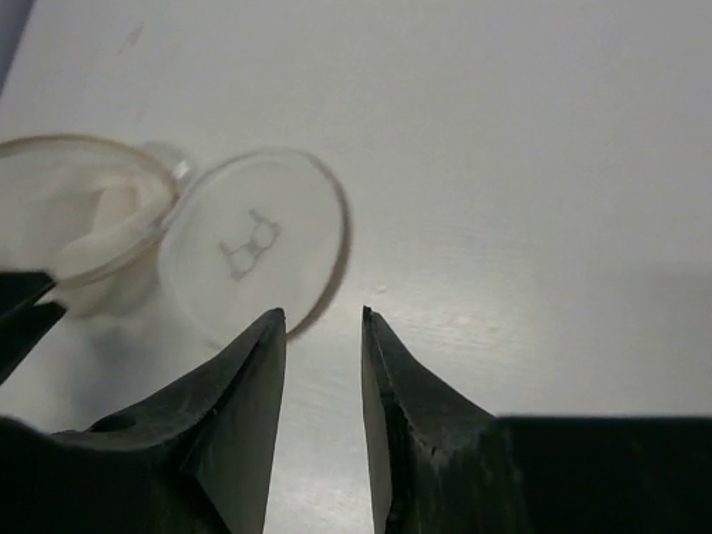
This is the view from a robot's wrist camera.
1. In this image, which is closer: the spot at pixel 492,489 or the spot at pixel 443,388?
spot at pixel 492,489
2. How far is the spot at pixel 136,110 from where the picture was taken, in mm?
558
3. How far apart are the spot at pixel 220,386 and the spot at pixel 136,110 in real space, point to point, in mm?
541
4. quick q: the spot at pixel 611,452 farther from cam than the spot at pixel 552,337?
No
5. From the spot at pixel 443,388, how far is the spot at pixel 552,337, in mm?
246
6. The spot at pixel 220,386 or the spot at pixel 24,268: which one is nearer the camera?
spot at pixel 220,386
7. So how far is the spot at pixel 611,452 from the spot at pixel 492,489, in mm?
7
